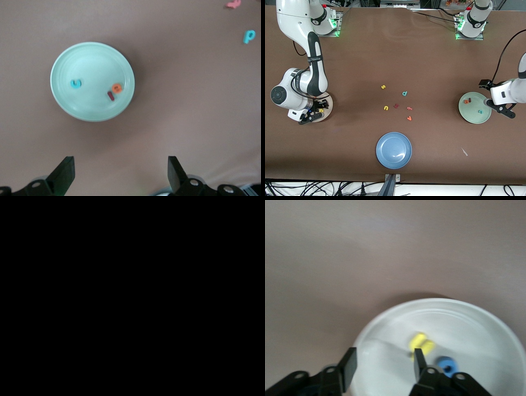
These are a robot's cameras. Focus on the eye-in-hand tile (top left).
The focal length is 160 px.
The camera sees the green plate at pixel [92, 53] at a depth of 36 centimeters.
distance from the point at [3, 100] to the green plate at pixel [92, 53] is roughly 25 centimeters
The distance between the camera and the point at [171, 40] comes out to 39 centimeters.
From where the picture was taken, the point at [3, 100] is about 38 centimeters away.
